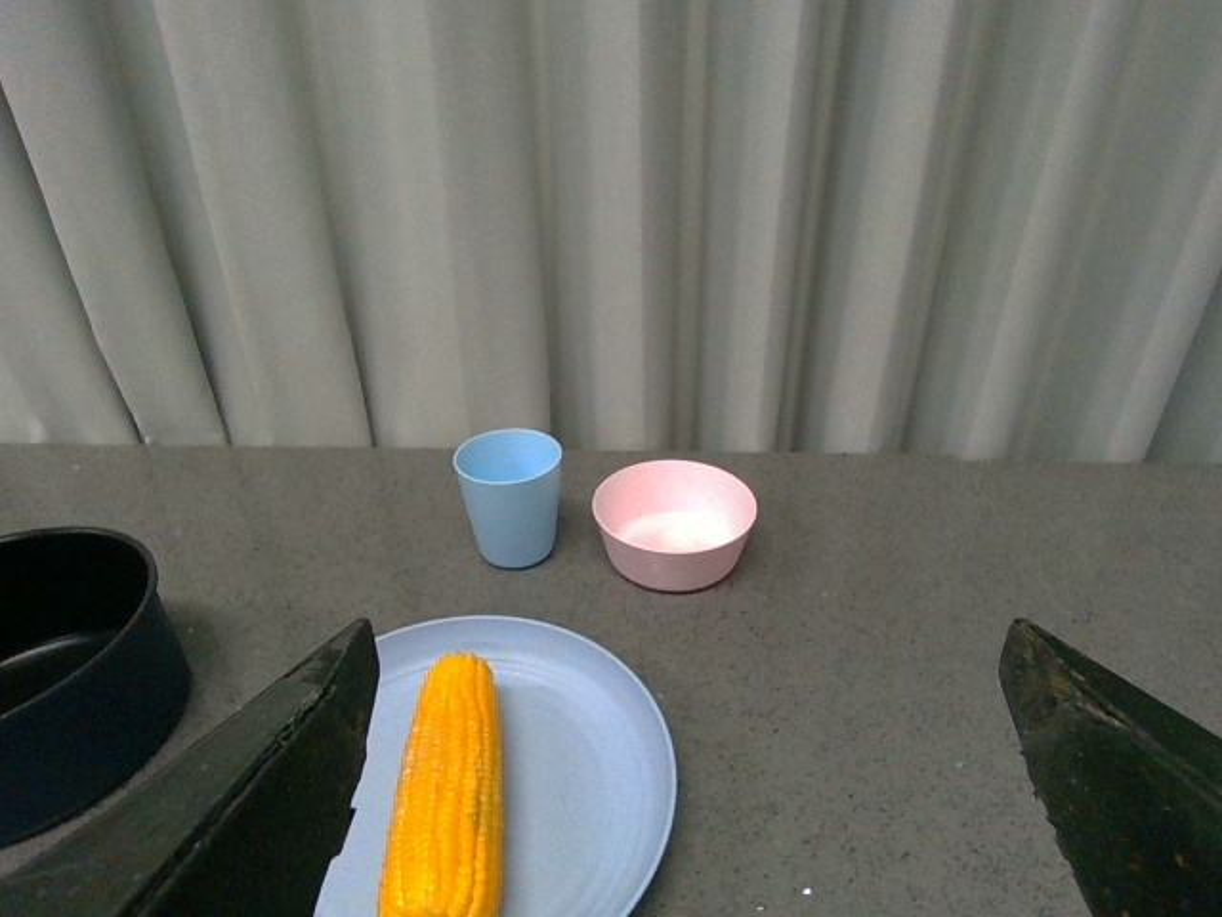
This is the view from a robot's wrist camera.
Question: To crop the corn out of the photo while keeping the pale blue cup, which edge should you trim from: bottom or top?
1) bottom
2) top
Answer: 1

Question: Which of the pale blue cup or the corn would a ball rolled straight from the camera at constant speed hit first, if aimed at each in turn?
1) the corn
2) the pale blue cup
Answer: 1

